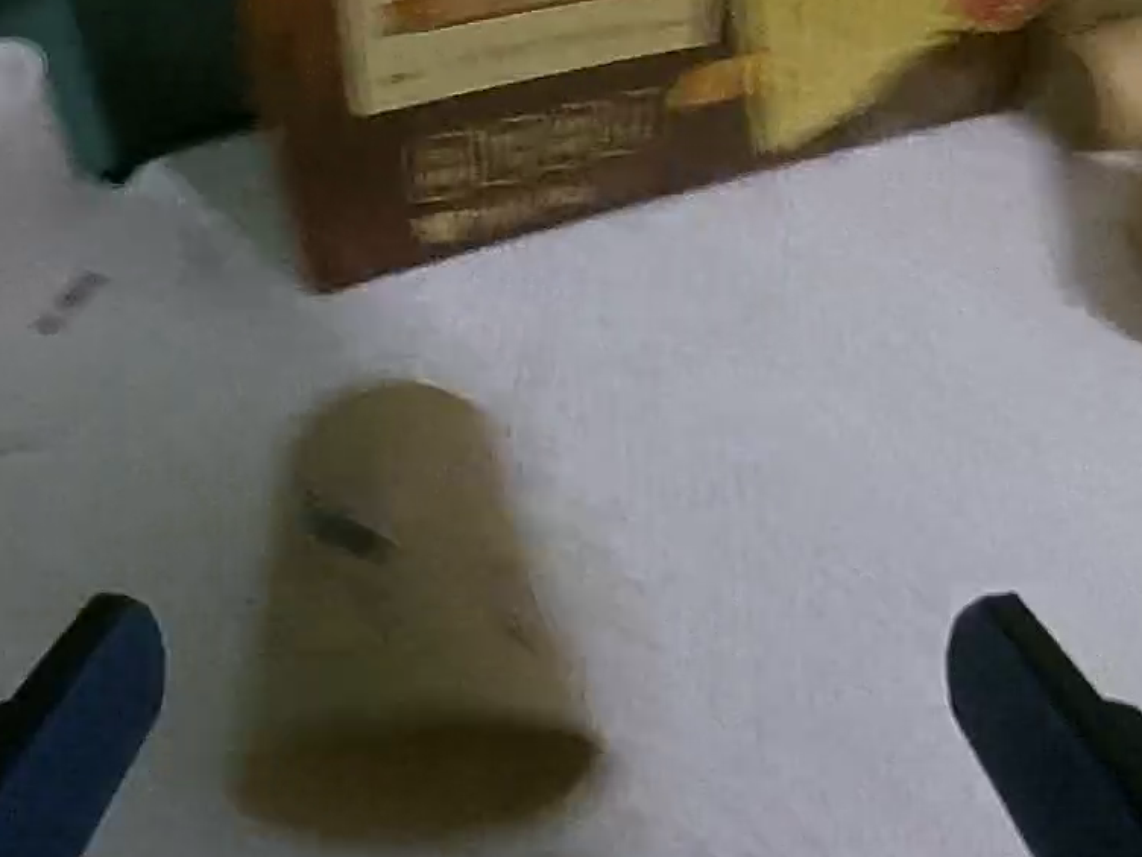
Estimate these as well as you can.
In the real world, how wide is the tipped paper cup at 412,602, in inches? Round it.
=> Close to 2 in.
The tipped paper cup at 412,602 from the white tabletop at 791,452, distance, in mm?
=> Roughly 146 mm.
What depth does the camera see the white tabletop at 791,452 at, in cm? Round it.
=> I'd say 26 cm.
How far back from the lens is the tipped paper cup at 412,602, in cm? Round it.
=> That's 15 cm.
